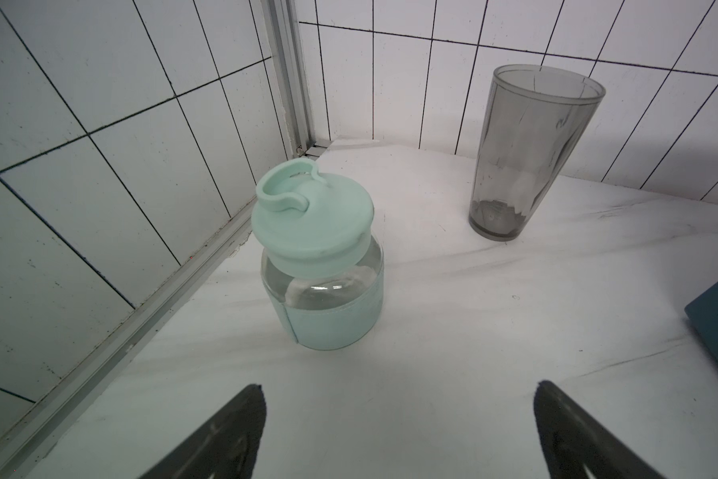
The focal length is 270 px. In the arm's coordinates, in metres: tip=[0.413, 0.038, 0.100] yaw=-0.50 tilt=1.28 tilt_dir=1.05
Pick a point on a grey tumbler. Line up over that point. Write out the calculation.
Grey tumbler: pixel (543, 100)
Where the gripper would land: (381, 451)
Error right in the image ≈ 0.098 m
Error up in the image ≈ 0.158 m
Image right, in the arm's axes = (cos(yaw), sin(yaw)) = (cos(-0.50), sin(-0.50)) = (0.878, -0.479)
Image up, in the arm's axes = (-sin(yaw), cos(yaw)) = (0.479, 0.878)
Move = error right * image right + error up * image up = 0.098 * (0.878, -0.479) + 0.158 * (0.479, 0.878) = (0.162, 0.092) m
Goal = tip + move = (0.413, 0.038) + (0.162, 0.092) = (0.575, 0.130) m
Distance to move = sqrt(0.162^2 + 0.092^2) = 0.186 m
Already lined up (within 0.02 m)? 0.186 >= 0.02, so no
